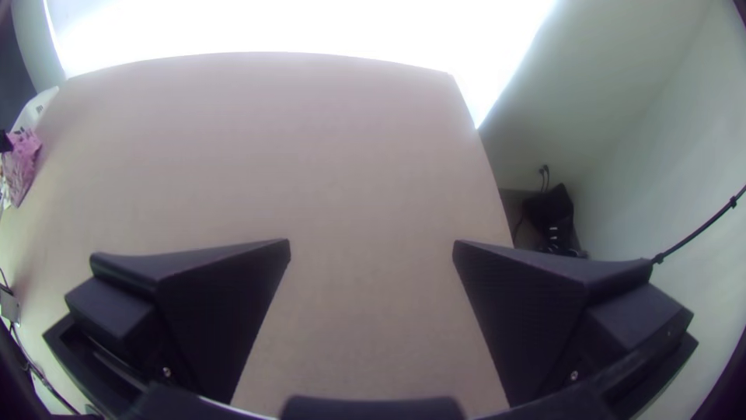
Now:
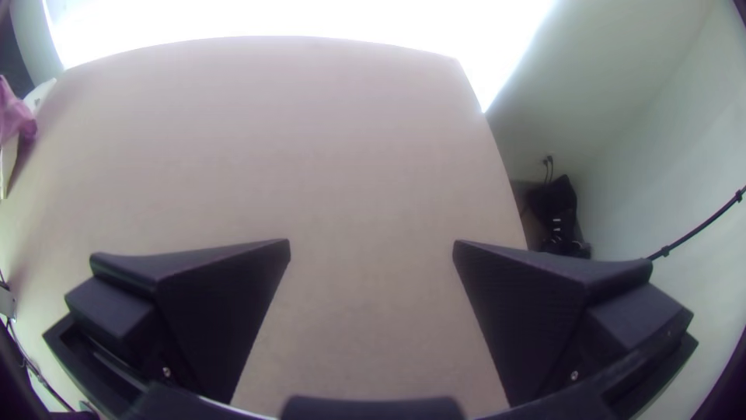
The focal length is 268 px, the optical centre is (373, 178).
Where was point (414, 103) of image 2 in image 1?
[408, 118]
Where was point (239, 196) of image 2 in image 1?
[242, 209]
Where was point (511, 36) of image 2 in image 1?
[506, 49]
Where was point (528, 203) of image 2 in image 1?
[524, 212]
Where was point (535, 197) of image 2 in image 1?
[531, 206]
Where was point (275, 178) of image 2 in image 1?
[275, 192]
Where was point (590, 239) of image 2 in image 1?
[586, 246]
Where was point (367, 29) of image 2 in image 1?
[364, 43]
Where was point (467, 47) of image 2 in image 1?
[462, 59]
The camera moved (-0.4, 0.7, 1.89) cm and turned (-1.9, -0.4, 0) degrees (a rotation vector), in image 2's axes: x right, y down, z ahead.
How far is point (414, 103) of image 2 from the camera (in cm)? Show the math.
Match in image 1: (408, 118)
Lens distortion: small
With the camera's turn undone = (408, 118) rotated by (1.9, 0.4, 0) degrees = (410, 109)
Shift in y = 109 - 103 = 6 px, too small to triangulate
Depth by eye ~ 42.2 cm
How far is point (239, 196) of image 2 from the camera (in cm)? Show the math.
Match in image 1: (242, 209)
Lens distortion: too large to triangulate
Depth by eye ~ 28.2 cm
